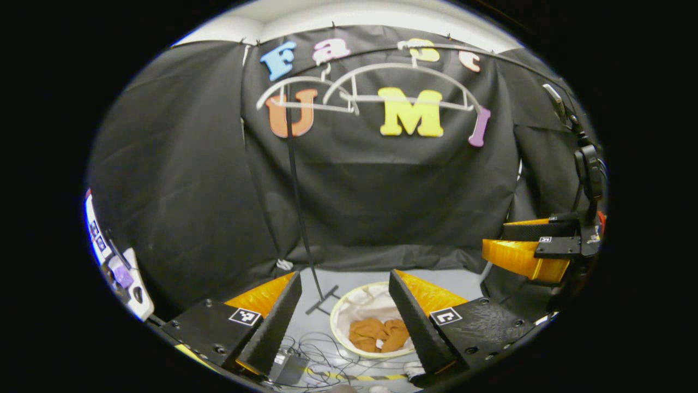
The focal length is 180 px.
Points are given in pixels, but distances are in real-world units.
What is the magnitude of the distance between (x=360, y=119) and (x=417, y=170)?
402 millimetres

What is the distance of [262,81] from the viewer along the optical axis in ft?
2.078

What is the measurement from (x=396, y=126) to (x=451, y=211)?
661 millimetres

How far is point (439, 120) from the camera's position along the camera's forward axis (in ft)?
2.291

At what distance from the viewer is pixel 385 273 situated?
119.7cm

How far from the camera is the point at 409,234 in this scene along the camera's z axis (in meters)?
1.101

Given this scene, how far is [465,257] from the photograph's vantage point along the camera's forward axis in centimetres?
112.3

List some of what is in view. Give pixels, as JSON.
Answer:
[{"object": "thin black stand pole", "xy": [297, 196]}, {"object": "crumpled brown garment", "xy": [380, 334]}, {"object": "round white laundry hamper", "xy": [342, 315]}]

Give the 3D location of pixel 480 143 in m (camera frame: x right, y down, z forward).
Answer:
(0.669, -0.339, 0.701)

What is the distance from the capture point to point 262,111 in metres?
0.735

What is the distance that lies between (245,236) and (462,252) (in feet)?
5.079

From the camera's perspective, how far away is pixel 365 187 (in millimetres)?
916

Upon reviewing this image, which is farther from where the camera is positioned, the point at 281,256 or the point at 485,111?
the point at 281,256

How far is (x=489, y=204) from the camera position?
855mm

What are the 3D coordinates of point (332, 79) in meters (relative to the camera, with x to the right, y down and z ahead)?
(-0.093, -0.641, 0.638)

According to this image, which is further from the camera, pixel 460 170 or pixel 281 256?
pixel 281 256

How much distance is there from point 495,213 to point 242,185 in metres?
1.581

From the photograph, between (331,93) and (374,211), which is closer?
(331,93)
